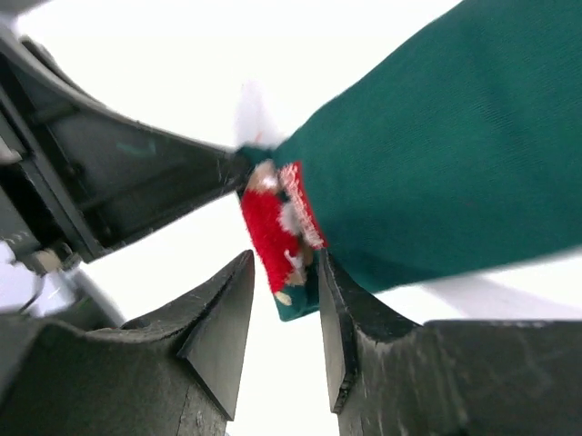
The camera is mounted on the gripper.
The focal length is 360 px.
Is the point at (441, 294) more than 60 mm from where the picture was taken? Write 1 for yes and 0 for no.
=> 1
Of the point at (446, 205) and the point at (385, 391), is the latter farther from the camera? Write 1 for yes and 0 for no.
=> 0
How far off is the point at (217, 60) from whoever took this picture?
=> 214 mm
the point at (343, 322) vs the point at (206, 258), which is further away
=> the point at (206, 258)
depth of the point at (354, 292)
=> 98 mm
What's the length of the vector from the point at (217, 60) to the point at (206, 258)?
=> 141 mm
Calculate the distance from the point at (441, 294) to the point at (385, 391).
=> 100 mm
